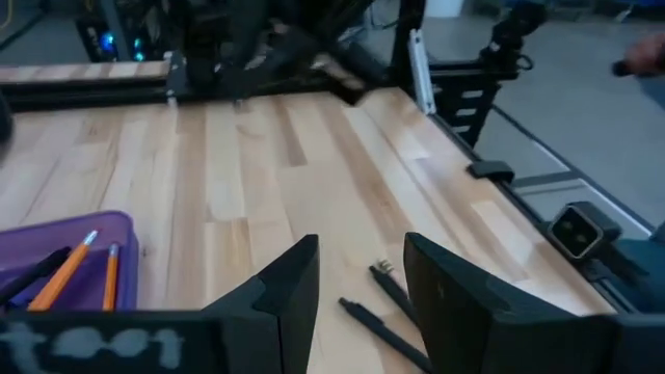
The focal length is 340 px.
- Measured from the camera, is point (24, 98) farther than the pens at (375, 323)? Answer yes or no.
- yes
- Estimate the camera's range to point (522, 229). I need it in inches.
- 15.2 inches
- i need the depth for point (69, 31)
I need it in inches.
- 124.5 inches
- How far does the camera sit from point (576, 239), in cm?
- 33.9 centimeters
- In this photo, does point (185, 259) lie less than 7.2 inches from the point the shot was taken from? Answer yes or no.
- no
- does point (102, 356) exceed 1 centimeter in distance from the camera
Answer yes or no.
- yes
